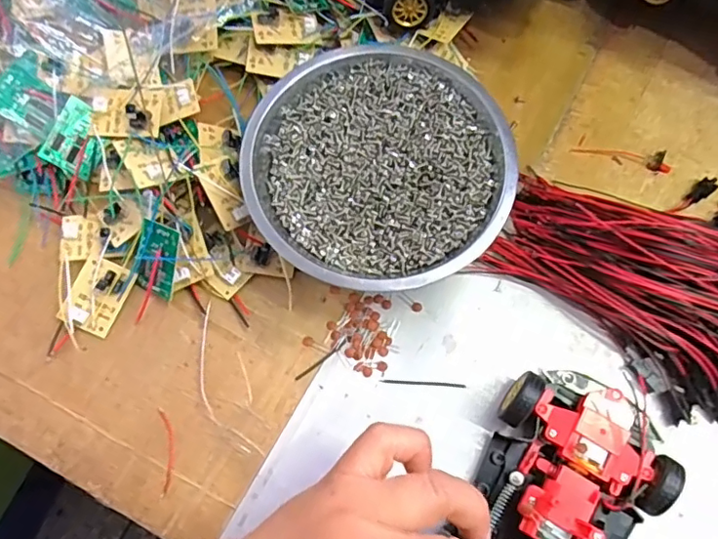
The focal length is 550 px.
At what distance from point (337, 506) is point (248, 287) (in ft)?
0.468

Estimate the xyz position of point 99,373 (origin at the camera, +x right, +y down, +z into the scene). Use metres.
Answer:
(-0.143, 0.057, 0.306)

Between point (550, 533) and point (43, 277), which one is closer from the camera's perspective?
point (550, 533)

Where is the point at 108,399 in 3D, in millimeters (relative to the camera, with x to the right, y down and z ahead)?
(-136, 71, 300)

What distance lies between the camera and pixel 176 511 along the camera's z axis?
285 mm

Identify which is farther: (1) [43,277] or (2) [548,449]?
(1) [43,277]

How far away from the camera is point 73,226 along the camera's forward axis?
12.79 inches

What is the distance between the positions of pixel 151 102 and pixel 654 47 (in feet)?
1.071

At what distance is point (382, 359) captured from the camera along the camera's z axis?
307mm

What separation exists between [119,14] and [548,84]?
0.938 ft

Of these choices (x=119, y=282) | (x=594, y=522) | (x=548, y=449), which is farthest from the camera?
(x=119, y=282)

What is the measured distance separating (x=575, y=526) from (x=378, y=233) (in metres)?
0.171

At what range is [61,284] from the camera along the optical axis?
312 millimetres

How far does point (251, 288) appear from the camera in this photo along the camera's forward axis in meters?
0.320

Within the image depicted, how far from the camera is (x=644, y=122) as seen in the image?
13.99 inches

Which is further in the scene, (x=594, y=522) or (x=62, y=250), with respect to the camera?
(x=62, y=250)

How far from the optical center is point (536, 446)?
281 mm

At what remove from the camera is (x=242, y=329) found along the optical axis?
1.026 feet

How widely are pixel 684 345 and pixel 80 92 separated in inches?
14.56

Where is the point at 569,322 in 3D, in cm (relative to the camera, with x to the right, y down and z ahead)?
(12.0, 3.0, 31.5)

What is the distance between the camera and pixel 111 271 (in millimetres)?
312

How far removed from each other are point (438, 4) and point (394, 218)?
0.138 metres

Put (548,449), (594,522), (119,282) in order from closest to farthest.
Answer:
(594,522) → (548,449) → (119,282)
